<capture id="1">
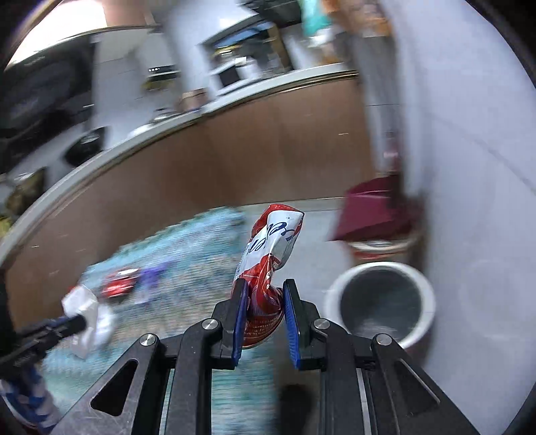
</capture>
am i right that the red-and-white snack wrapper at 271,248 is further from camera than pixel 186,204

no

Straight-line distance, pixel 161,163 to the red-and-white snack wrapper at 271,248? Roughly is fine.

Approximately 95 centimeters.

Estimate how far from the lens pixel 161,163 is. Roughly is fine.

86 centimeters.

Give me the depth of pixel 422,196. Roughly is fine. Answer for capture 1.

About 54 centimeters from the camera.

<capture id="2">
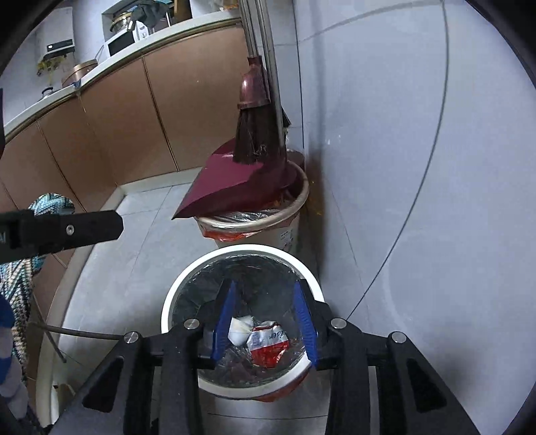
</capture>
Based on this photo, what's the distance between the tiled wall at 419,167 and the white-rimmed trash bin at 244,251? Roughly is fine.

Roughly 29 centimeters in a straight line.

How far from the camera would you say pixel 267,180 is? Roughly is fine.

About 36 centimeters from the camera.

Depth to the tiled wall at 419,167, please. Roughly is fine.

The tiled wall at 419,167 sits about 11 centimeters away.

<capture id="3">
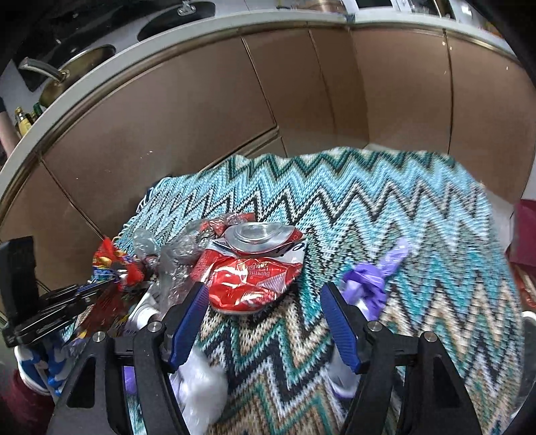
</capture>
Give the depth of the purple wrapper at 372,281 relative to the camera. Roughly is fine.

Its depth is about 12 centimeters.

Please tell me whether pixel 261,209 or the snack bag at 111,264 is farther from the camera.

Pixel 261,209 is farther.

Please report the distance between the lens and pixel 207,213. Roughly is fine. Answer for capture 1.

53 centimeters.

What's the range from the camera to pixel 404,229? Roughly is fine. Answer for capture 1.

I'd estimate 49 centimeters.

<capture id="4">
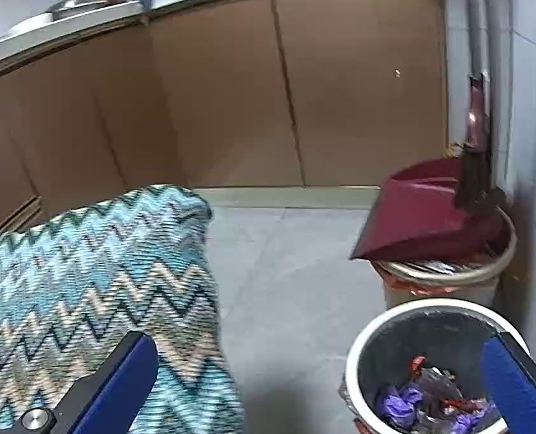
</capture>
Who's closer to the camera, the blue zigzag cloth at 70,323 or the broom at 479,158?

The blue zigzag cloth is closest.

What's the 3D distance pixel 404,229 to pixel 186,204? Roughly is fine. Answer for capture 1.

Around 97 centimeters, point to point.

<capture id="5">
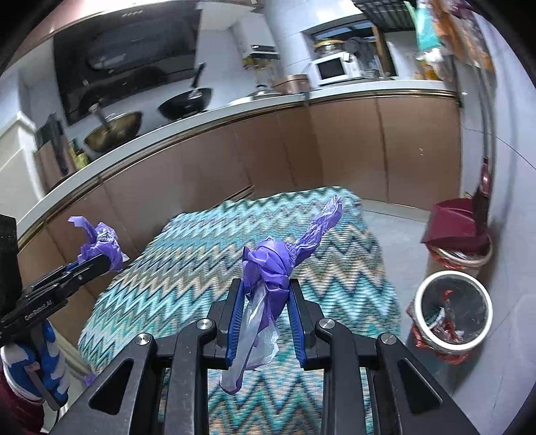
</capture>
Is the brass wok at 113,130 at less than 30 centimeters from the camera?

no

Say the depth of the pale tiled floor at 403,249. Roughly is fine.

I'd say 86 centimeters.

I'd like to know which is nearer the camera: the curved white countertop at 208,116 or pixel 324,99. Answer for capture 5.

That's the curved white countertop at 208,116.

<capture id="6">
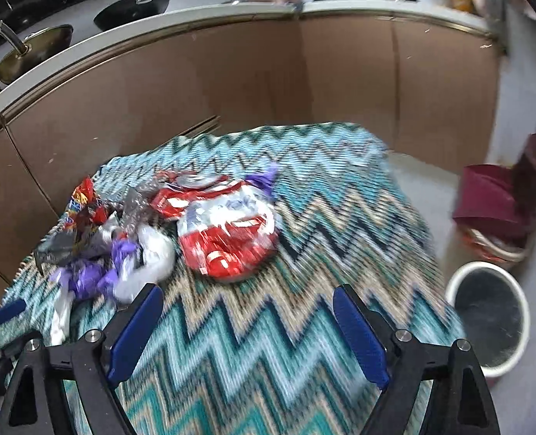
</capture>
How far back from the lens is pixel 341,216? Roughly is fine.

That's 24 centimeters.

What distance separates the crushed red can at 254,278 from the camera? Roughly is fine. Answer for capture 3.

Somewhere near 16 centimeters.

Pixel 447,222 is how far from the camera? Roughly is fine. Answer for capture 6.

That's 76 centimeters.

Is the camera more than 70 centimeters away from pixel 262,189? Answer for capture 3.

no

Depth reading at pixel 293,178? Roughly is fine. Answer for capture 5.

It's roughly 114 centimeters from the lens.

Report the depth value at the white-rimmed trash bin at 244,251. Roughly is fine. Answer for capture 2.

35 centimeters.

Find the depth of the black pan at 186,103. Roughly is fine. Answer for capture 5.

I'd say 81 centimeters.

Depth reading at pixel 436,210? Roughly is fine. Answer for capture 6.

The depth is 82 centimeters.

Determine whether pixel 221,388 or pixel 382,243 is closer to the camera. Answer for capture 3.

Pixel 221,388 is in front.

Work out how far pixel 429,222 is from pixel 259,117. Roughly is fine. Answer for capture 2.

Roughly 27 centimeters in a straight line.

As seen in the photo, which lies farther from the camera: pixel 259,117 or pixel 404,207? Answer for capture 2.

The farther one is pixel 259,117.

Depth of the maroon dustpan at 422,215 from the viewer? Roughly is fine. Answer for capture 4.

65 centimeters.

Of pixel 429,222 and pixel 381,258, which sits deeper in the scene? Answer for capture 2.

Pixel 381,258 is further.

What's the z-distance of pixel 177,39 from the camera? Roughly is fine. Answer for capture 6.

50 centimeters from the camera.

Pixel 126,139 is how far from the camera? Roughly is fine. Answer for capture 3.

34 centimeters from the camera.

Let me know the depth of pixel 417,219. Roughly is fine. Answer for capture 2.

That's 12 centimeters.

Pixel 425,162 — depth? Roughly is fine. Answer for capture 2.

10 centimeters.

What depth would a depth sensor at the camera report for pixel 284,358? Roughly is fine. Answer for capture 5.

The depth is 21 centimeters.

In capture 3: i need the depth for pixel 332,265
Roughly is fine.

Roughly 17 centimeters from the viewpoint.

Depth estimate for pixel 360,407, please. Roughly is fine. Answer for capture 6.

Close to 11 centimeters.

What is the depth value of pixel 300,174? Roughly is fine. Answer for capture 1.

I'd estimate 110 centimeters.

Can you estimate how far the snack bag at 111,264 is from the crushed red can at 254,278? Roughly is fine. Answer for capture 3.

I get 14 centimeters.

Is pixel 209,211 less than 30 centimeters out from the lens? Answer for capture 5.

no

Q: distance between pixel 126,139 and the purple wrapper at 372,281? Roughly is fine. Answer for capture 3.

Somewhere around 49 centimeters.

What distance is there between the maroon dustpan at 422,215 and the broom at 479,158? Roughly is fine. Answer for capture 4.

~19 centimeters

